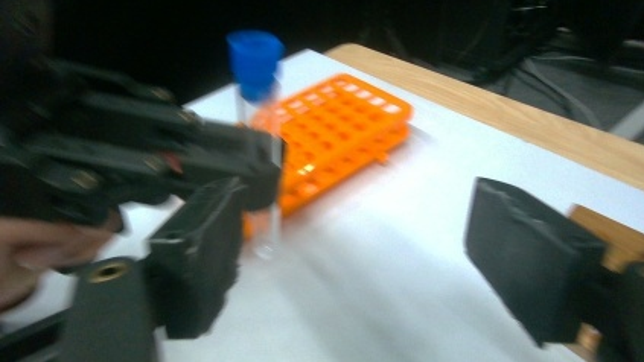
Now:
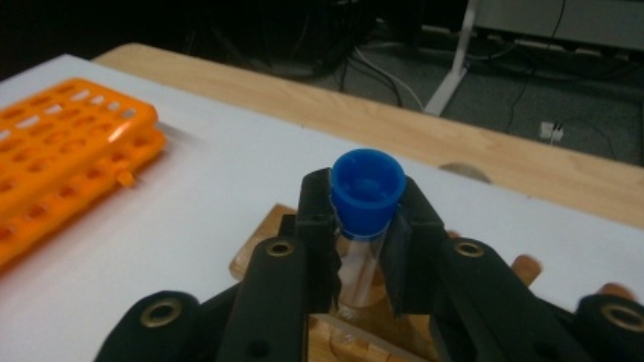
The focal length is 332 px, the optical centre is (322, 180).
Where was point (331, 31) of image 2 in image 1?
[505, 38]
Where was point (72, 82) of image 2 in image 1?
[341, 76]
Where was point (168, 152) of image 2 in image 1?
[406, 142]
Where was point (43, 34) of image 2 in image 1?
[260, 25]
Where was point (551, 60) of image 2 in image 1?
out of view
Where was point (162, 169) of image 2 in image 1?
[402, 154]
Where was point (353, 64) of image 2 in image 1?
[520, 76]
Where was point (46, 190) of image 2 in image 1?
[344, 155]
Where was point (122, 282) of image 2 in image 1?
[386, 231]
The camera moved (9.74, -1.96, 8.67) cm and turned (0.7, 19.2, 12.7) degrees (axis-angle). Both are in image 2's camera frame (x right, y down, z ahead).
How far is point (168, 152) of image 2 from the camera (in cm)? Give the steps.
In image 1: (406, 142)
Lens distortion: small
Without the rotation = (406, 142) rotated by (-0.7, -19.2, -12.7) degrees = (284, 142)
Shift in x = 284 - 168 = 116 px
Pixels from centre = 284 - 322 = -38 px
Depth = (focal length * move right - pixels from centre * move ahead) / shift = (332 * 9.74 - (-38) * 8.67) / 116 = (3233.68 - (-329.46)) / 116 = 3563.14 / 116 = 30.7 cm
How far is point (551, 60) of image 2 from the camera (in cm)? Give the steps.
In image 1: out of view, so can't triangulate
Estimated depth ≈ 162.4 cm
